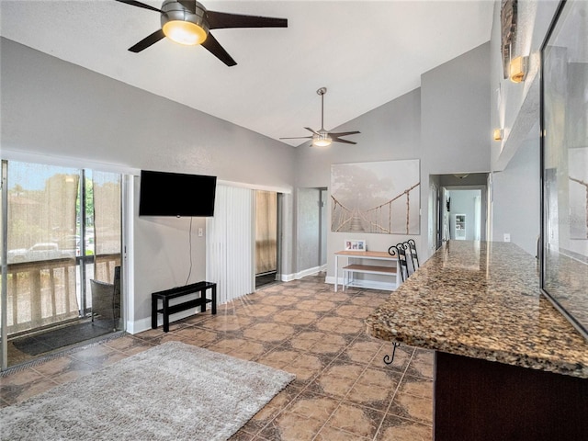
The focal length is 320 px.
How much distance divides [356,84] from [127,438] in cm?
527

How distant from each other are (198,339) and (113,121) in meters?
2.77

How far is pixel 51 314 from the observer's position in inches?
147

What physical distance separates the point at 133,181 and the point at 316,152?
408 cm

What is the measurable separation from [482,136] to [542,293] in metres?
4.49

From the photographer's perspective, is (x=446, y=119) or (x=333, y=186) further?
(x=333, y=186)

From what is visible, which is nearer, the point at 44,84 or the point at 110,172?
the point at 44,84

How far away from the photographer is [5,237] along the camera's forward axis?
3088 mm

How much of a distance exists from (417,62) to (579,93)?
482 centimetres

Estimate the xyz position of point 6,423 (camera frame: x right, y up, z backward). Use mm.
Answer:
(-2013, -1420, -2254)

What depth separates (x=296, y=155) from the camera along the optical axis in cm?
736

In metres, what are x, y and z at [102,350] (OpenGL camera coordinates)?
(-2.11, -1.43, -3.54)

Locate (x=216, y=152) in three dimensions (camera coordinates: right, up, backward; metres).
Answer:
(-1.25, 1.09, -5.20)

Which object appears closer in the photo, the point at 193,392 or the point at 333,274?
the point at 193,392

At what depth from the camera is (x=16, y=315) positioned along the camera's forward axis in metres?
3.39

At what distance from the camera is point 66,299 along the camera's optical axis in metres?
3.88

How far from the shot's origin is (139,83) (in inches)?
154

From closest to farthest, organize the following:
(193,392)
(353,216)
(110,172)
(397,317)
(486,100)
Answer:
(397,317) → (193,392) → (110,172) → (486,100) → (353,216)

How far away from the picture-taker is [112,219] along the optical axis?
4.09m

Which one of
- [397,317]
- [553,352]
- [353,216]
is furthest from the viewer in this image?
[353,216]

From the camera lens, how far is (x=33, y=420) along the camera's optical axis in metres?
2.29

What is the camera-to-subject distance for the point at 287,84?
15.6 ft

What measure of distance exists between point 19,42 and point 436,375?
13.6 ft
